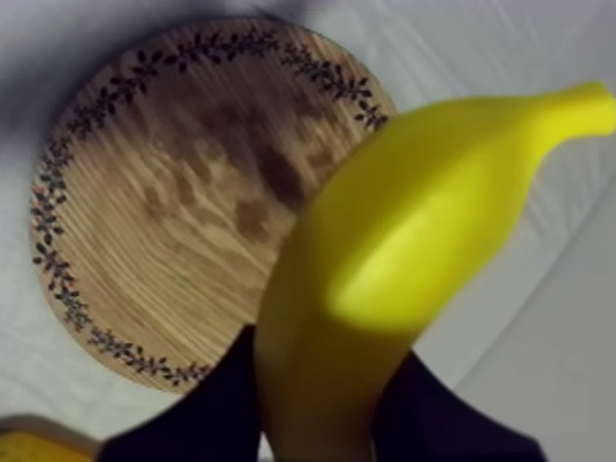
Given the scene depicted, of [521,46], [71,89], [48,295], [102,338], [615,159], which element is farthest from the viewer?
[615,159]

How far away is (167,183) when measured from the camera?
1.054 ft

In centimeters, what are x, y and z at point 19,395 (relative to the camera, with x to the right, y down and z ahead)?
(-25.0, 13.9, 33.8)

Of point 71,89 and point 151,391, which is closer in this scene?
point 71,89

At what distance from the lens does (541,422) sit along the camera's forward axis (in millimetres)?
464

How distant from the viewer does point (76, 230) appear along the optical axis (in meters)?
0.302

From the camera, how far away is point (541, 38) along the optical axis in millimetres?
388

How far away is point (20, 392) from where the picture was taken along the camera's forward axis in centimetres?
33.8

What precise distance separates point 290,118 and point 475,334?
13.41 inches

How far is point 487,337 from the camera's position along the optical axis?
532mm

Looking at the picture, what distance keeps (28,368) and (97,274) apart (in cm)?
11.3

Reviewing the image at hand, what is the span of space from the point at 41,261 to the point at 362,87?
0.262 meters

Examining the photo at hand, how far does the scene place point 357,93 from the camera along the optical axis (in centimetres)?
33.9

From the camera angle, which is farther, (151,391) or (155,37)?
(151,391)

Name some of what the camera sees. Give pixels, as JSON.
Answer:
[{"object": "toy banana", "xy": [427, 234]}]

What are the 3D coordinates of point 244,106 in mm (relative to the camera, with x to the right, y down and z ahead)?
(-44, -86, 320)

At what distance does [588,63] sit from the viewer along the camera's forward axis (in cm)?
42.2
